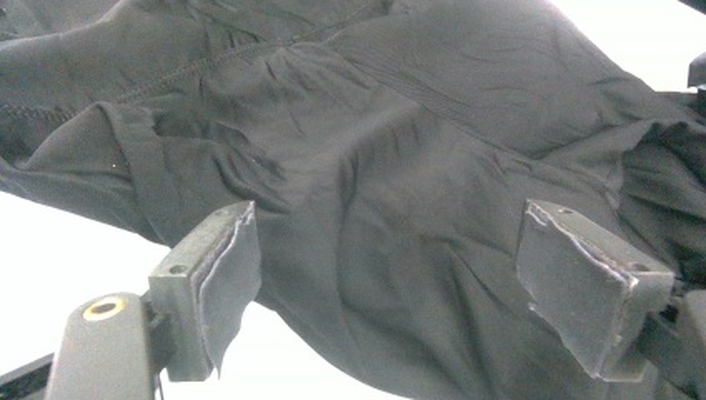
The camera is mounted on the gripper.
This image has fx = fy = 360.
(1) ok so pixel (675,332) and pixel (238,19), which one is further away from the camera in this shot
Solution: pixel (238,19)
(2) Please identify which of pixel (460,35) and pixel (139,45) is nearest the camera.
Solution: pixel (139,45)
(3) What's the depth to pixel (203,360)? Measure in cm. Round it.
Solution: 7 cm
